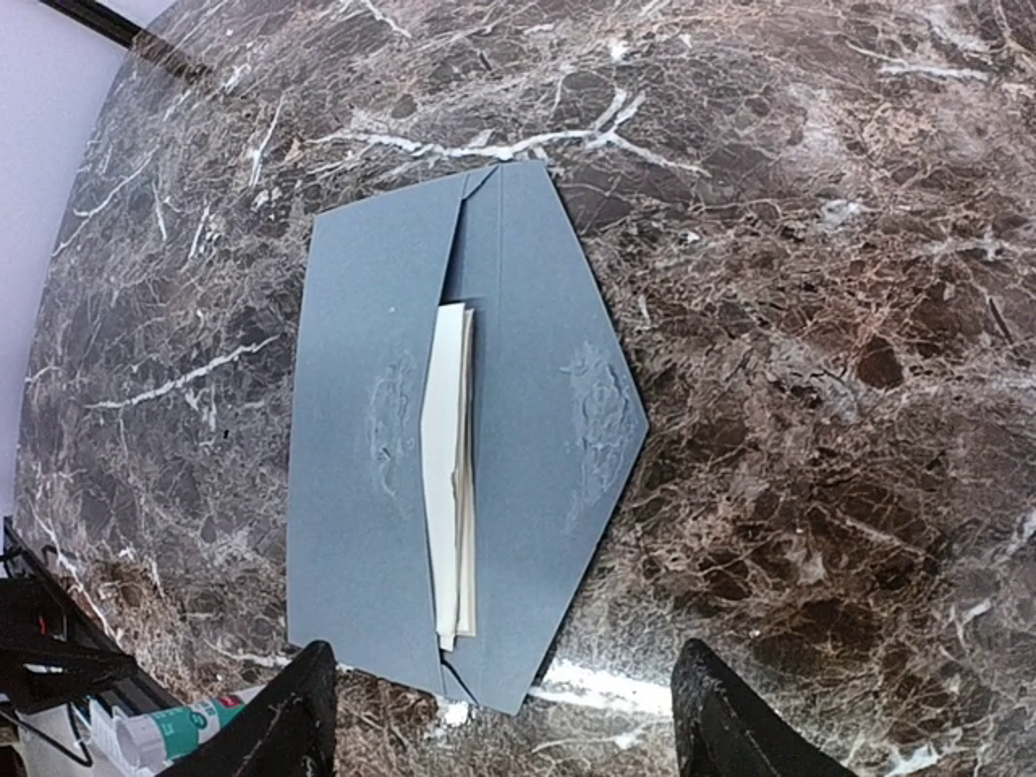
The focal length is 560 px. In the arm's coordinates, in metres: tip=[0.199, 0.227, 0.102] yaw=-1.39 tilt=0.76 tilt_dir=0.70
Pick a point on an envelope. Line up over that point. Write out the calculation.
Envelope: at (483, 238)
Going straight down, the gripper lands at: (625, 590)
Offset right in the image ≈ -0.052 m
Offset up in the image ≈ 0.134 m
Image right, in the arm's axes = (cos(yaw), sin(yaw)) = (cos(-1.39), sin(-1.39)) = (0.180, -0.984)
Image up, in the arm's axes = (-sin(yaw), cos(yaw)) = (0.984, 0.180)
Move = offset right · image right + offset up · image up = -0.052 · (0.180, -0.984) + 0.134 · (0.984, 0.180) = (0.122, 0.075) m
Goal = tip + move = (0.199, 0.227) + (0.122, 0.075) = (0.321, 0.302) m
Distance to move = √(0.122² + 0.075²) = 0.143 m
Lined up before moving (within 0.02 m)? 0.143 ≥ 0.02, so no
